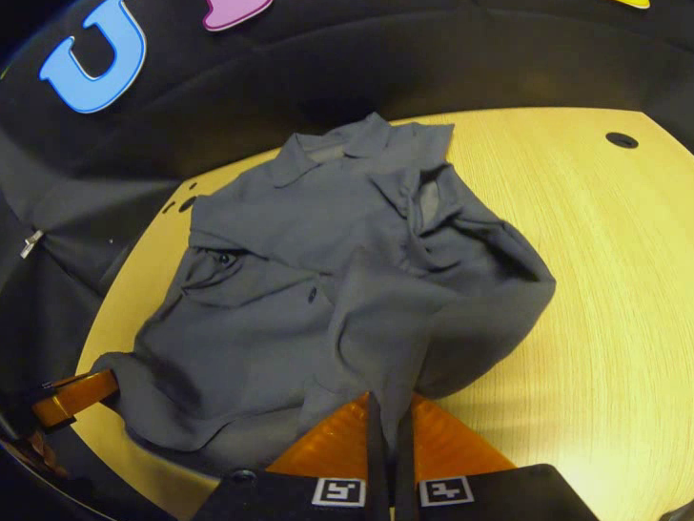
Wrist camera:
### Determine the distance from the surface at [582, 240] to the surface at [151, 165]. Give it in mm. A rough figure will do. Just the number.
906

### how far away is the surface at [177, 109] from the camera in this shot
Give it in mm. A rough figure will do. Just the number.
475

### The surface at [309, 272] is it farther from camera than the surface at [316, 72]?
no

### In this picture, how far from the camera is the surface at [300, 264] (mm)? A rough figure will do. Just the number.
327

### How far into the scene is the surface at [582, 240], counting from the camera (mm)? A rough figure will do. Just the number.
232

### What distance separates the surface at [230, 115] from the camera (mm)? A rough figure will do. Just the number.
514

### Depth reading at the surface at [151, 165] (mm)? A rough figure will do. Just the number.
657

